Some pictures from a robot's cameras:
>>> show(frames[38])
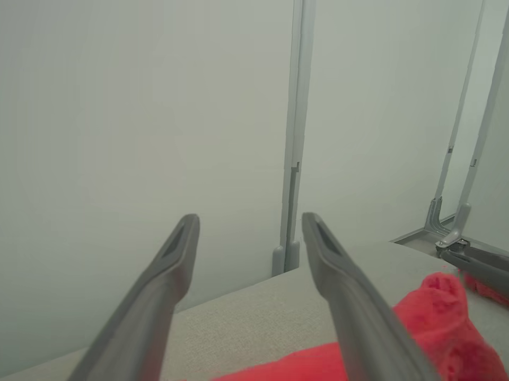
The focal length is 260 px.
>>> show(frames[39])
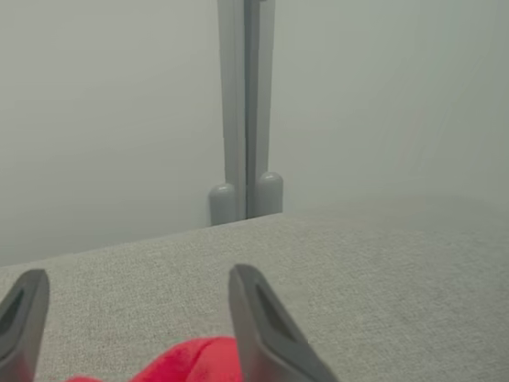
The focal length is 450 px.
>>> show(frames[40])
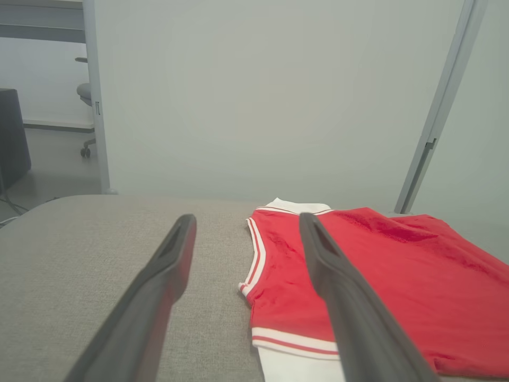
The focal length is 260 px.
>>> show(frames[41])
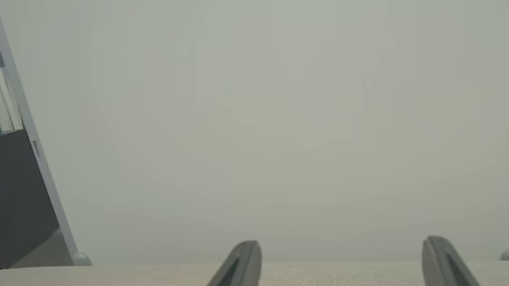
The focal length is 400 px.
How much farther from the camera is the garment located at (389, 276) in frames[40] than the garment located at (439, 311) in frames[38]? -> 0.05 m
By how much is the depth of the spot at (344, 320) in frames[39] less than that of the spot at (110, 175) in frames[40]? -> 0.56 m
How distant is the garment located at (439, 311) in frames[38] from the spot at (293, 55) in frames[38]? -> 0.60 m
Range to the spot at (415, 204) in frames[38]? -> 1.14 m
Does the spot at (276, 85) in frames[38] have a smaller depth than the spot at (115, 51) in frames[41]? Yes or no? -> yes
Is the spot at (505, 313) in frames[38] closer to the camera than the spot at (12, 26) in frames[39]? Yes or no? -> yes
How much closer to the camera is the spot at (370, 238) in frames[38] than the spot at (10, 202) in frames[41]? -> 0.74 m
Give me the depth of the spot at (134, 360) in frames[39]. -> 0.22 m
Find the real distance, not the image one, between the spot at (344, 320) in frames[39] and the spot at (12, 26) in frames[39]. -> 0.43 m
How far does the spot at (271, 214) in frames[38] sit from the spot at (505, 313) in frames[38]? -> 0.52 m
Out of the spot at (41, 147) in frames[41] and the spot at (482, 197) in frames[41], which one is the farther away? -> the spot at (41, 147) in frames[41]
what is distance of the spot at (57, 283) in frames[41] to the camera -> 0.54 m
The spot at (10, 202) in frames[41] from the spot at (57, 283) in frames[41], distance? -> 1.42 m
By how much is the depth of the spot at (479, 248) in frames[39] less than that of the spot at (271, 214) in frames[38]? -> 0.43 m
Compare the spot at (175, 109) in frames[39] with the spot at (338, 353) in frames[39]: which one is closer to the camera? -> the spot at (338, 353) in frames[39]
